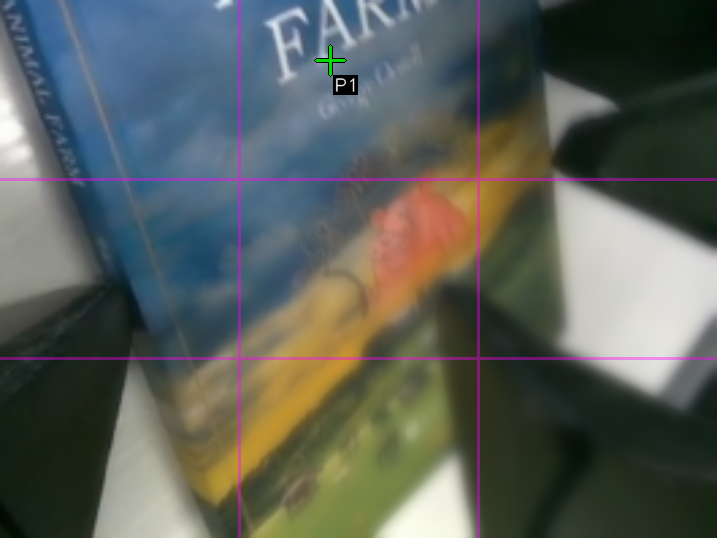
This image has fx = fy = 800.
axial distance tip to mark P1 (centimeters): 4.8
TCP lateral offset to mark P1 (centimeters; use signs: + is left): -0.9
